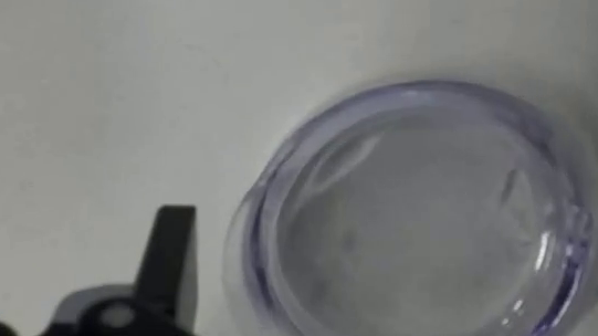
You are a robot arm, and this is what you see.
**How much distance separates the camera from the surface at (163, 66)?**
~0.174 metres.

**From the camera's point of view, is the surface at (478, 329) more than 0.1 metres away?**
Yes.

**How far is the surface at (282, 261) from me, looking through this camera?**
~0.191 metres.

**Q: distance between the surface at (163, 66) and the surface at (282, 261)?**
~0.054 metres.

